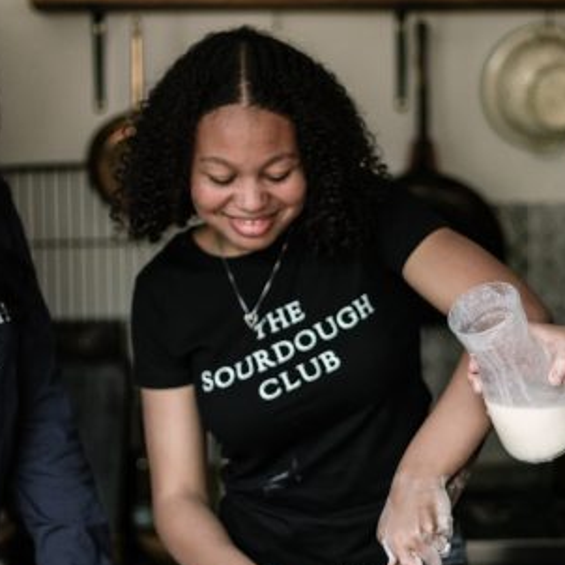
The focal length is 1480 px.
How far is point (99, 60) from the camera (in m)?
3.875
